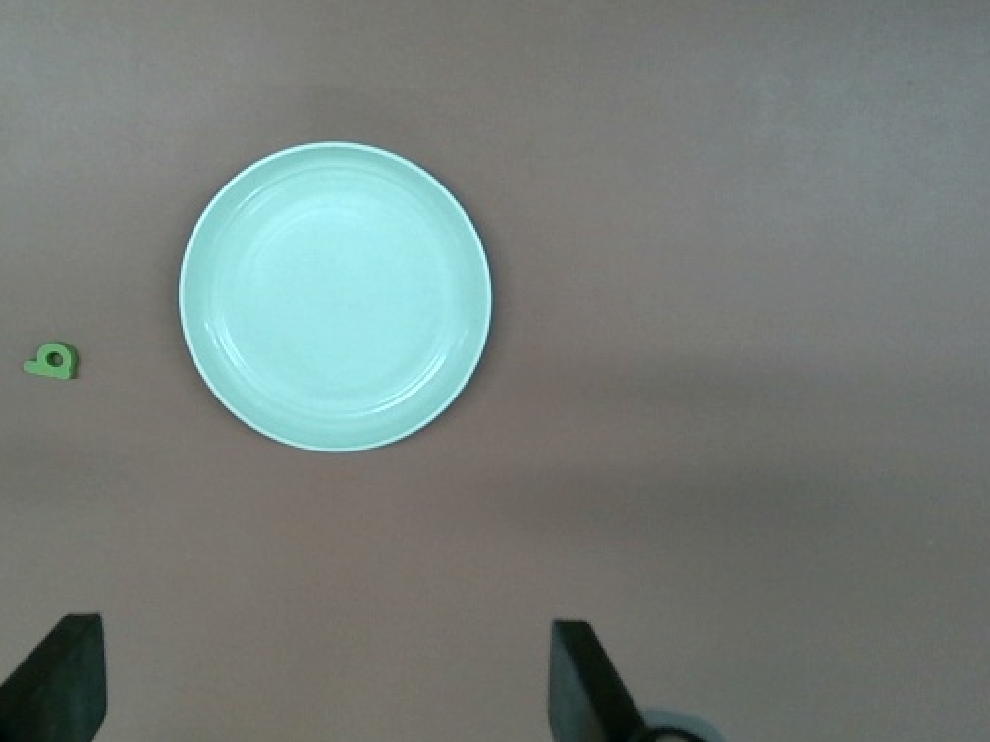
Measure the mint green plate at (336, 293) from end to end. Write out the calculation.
True size ≈ 19.8 cm
Edge pixels: (179, 297), (490, 297)
Apparent size = 490 - 179 = 311 px
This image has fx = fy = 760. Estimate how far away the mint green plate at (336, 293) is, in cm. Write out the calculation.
Depth = focal length · true size / apparent size = 760 · 19.8 / 311 = 48.4 cm
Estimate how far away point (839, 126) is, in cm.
48.1
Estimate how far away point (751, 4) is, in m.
0.468
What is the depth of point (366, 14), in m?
0.474
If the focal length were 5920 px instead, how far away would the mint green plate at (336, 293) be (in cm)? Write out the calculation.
Depth = focal length · true size / apparent size = 5920 · 19.8 / 311 = 376.9 cm
